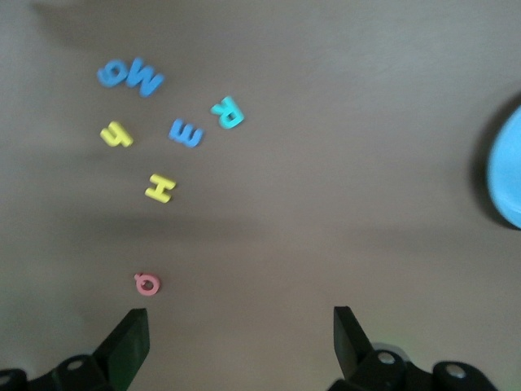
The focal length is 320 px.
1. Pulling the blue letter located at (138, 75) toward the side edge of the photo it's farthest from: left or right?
right
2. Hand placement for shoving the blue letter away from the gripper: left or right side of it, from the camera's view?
right
